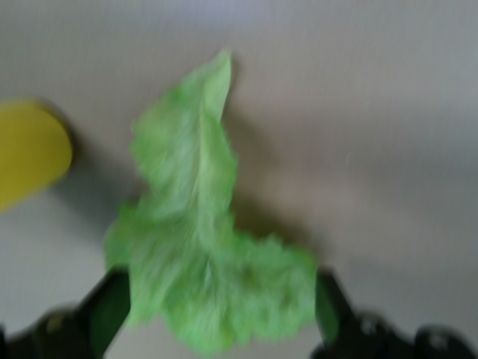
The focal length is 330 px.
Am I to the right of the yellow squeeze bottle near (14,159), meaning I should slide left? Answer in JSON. {"estimate": true}
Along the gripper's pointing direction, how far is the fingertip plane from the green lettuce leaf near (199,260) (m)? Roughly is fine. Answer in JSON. {"estimate_m": 0.01}
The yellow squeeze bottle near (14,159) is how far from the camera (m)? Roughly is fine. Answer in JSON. {"estimate_m": 0.14}
